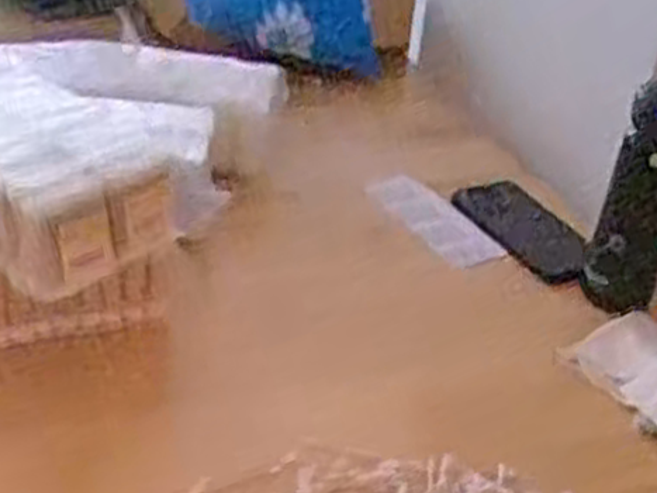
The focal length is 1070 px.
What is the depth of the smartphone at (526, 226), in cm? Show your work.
Opposite edges: (463, 188), (578, 279)
Real size parallel to the image plane ≈ 12.9 cm
Size in the image = √((578 - 463)² + (279 - 188)²) = 147 px
Distance = focal length × real size / size in the image = 1070 × 12.9 / 147 = 93.9 cm
